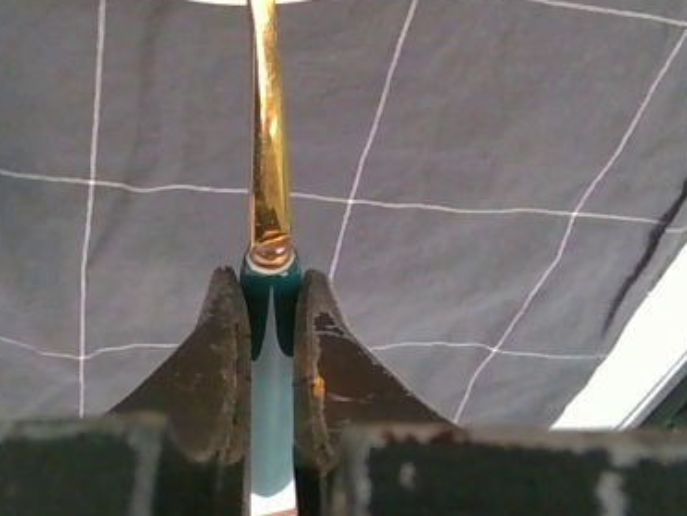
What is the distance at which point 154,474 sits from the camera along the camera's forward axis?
4.4 cm

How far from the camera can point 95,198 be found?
249mm

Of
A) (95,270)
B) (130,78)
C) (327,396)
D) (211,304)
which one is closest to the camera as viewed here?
(327,396)

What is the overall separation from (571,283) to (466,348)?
59 millimetres

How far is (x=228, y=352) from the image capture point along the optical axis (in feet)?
0.329

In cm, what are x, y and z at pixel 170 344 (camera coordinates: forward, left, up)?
(30.8, 7.4, -3.7)

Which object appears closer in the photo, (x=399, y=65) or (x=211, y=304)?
(x=211, y=304)

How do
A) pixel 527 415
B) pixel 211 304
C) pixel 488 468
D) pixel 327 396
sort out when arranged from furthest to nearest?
pixel 527 415, pixel 211 304, pixel 327 396, pixel 488 468

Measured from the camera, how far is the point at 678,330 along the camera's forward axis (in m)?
0.383

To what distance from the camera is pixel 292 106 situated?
24.0 cm

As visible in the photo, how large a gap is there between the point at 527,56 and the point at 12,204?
186 mm

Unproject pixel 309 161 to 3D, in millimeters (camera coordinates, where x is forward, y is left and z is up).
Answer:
(258, 13, 35)

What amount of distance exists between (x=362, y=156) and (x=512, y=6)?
72 mm

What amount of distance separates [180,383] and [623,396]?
38.3 centimetres

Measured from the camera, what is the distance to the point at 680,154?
0.949 ft

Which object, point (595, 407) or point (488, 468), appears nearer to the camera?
point (488, 468)

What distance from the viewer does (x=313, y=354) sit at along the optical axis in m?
0.101

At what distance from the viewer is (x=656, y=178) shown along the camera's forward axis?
29.7 centimetres

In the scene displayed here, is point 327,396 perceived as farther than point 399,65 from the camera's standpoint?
No

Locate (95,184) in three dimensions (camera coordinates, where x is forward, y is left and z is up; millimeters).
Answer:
(245, 87, 26)

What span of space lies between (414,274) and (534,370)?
11.0cm

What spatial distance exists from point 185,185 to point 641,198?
7.32 inches

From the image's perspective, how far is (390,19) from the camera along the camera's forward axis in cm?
22.4
